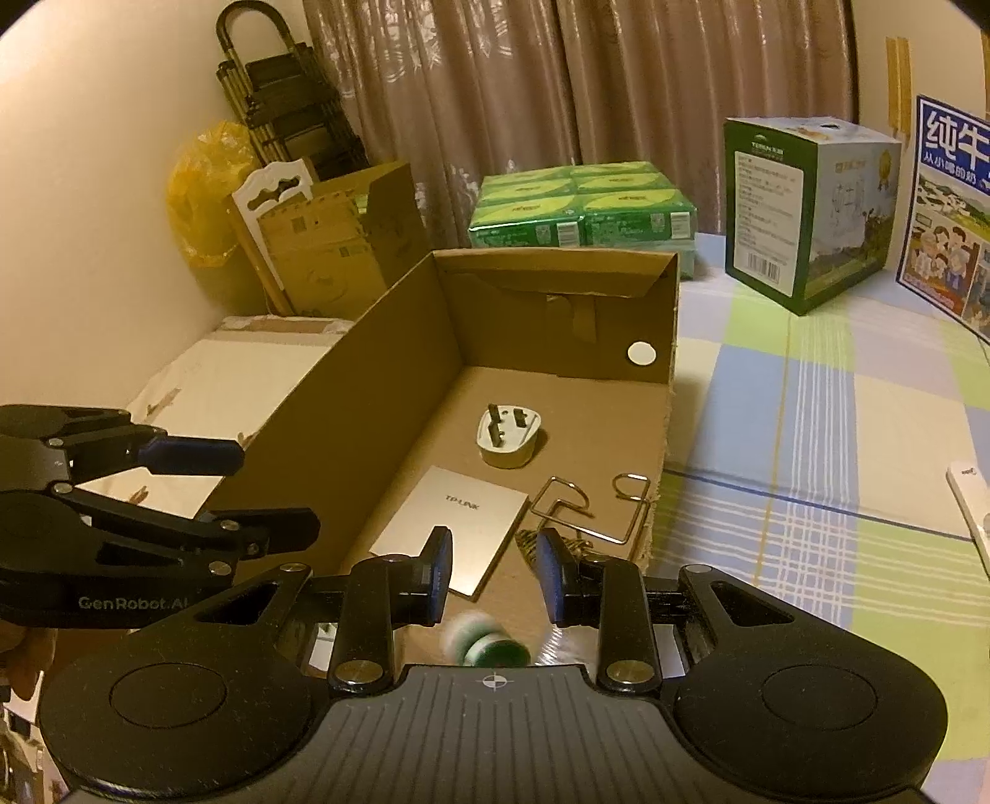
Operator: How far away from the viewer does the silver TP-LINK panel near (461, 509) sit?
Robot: Maybe 32.6 cm.
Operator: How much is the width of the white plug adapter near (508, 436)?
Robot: I'd put it at 4.9 cm.
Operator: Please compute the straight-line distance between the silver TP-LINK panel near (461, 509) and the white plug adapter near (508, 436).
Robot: Around 6.8 cm.
